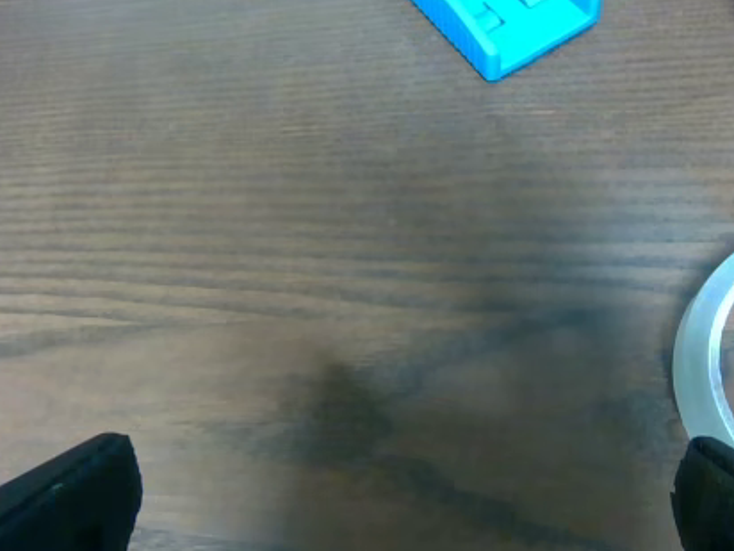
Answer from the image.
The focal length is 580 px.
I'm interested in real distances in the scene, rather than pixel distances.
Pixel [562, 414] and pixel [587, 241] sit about 0.057 m from each other.
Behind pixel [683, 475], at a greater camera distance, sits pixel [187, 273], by 0.122 m.
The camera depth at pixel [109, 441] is 0.094 m.
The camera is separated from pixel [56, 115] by 0.262 m.
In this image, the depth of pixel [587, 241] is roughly 0.185 m.
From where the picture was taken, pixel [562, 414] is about 0.165 m away.
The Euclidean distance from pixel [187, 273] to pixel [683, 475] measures 0.171 m.
